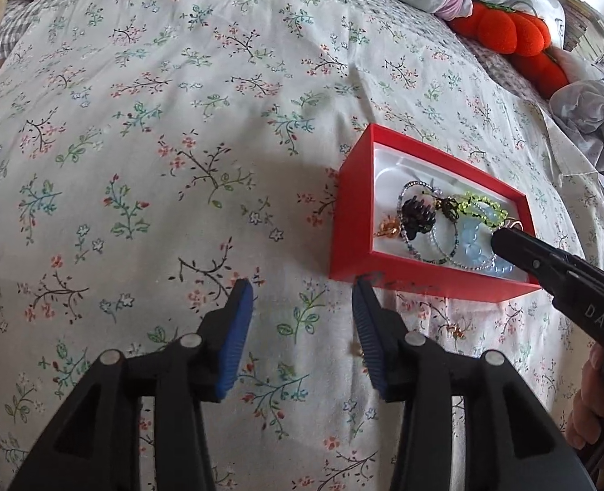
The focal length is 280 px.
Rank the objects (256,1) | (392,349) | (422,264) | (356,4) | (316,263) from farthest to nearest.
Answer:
(356,4)
(256,1)
(316,263)
(422,264)
(392,349)

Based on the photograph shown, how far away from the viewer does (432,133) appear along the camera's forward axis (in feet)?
0.878

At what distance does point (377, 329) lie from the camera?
0.284 feet

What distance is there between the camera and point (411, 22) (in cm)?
35.2

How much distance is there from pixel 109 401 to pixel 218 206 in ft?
0.471

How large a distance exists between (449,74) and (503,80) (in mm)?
293

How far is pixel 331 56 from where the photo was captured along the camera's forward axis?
28.2 centimetres

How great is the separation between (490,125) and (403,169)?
0.313 meters

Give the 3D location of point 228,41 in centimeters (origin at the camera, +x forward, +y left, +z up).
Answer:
(26.3, 9.1, 24.4)

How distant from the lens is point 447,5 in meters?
0.421

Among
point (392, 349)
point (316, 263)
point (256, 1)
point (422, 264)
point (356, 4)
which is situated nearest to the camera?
point (392, 349)

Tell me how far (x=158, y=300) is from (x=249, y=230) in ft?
0.242

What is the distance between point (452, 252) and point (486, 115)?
33.3 cm

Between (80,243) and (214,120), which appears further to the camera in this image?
(214,120)

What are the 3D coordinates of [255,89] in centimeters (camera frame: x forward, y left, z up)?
(23.7, 4.5, 14.9)

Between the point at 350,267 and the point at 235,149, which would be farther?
the point at 235,149

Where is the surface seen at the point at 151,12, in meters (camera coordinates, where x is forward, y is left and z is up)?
(0.228, 0.200, 0.297)

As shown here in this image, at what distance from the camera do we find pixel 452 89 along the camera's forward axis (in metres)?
0.330

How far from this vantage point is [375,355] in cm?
8.3

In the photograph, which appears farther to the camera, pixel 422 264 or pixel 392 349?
pixel 422 264

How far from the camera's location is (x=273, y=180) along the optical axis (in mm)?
197

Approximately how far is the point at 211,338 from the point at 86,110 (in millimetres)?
235

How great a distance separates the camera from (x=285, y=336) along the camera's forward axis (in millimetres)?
166
